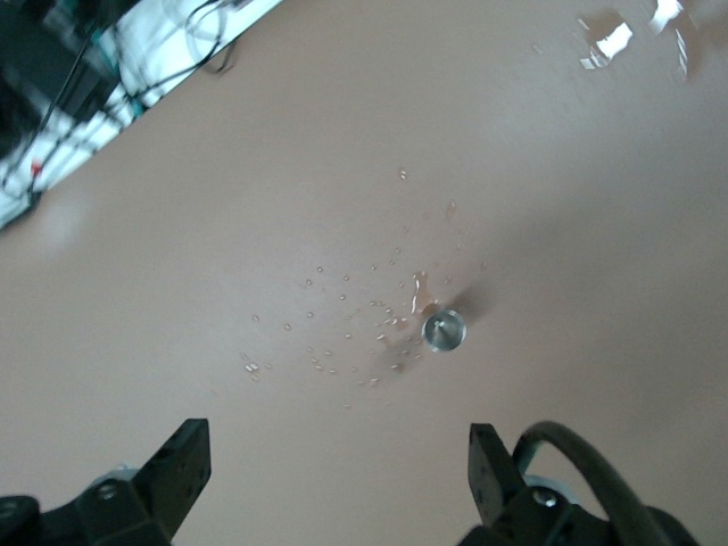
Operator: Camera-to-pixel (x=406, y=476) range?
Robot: 0.636 metres
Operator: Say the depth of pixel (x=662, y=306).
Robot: 0.599 metres
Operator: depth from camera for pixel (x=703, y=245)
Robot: 0.592 metres
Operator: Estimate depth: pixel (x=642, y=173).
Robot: 0.592 metres
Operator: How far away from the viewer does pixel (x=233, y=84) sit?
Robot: 0.620 metres
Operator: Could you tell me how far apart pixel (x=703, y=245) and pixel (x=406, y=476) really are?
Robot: 0.520 metres
